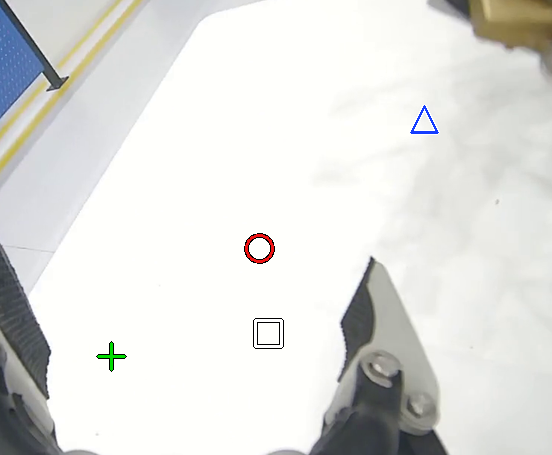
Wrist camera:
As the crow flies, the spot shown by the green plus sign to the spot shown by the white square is 0.14 metres.
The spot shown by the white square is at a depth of 0.28 metres.
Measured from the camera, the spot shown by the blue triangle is 0.39 metres away.
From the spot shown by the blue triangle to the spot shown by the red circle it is 0.21 metres.
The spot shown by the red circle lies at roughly 0.33 metres from the camera.
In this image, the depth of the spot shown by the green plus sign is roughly 0.29 metres.
